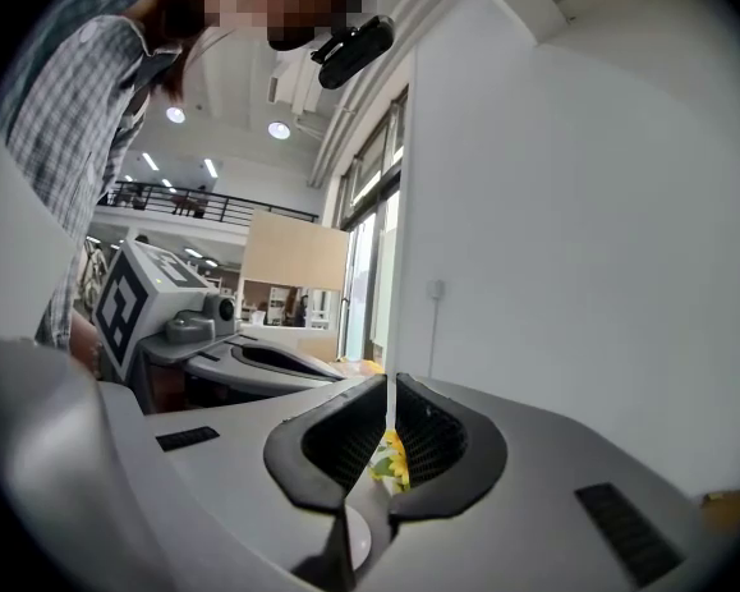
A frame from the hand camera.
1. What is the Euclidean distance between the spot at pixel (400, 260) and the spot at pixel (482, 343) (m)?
0.71 meters.
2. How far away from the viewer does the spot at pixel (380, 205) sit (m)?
2.17 meters.
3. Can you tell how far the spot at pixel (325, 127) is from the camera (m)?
3.35 meters.
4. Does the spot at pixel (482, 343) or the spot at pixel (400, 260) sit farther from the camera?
The spot at pixel (400, 260).
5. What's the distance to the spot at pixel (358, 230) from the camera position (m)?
2.92 meters.
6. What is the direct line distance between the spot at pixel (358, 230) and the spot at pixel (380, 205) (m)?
0.81 meters.
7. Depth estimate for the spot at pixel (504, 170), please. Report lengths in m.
0.54 meters.
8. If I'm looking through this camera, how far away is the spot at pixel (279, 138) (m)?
3.62 meters.
